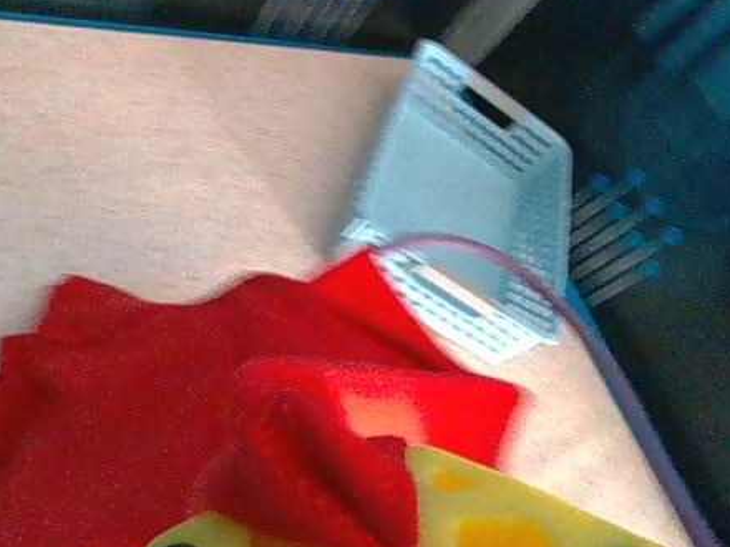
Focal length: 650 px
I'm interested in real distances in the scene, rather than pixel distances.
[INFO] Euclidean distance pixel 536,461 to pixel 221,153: 39.5 centimetres.
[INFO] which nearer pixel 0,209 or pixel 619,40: Pixel 0,209.
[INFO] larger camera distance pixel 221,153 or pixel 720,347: Pixel 720,347.
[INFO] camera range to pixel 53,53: 52.0 centimetres.
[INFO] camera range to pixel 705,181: 63.4 centimetres.
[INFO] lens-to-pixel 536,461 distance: 58.9 centimetres.
